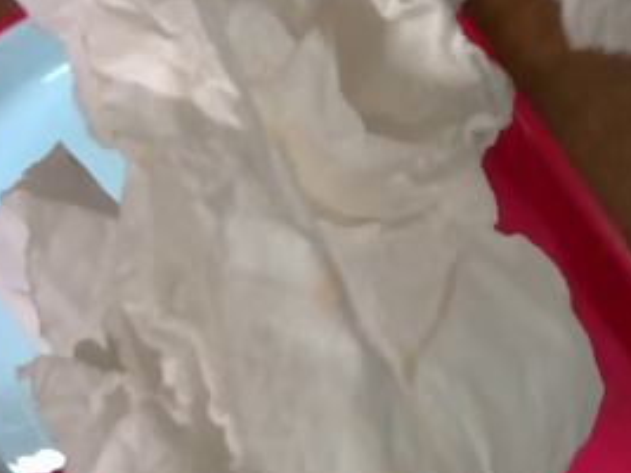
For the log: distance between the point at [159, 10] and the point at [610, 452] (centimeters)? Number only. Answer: 19.1
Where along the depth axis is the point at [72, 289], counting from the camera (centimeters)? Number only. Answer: 10.8
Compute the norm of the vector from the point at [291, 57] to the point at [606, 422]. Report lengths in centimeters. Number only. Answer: 18.0
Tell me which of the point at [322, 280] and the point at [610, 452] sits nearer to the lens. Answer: point at [322, 280]
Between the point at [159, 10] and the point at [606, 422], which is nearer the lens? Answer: point at [159, 10]
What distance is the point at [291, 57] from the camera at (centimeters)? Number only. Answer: 9.3
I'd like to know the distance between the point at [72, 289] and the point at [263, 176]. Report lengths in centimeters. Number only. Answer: 3.4
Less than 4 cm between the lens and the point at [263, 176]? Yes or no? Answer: No.
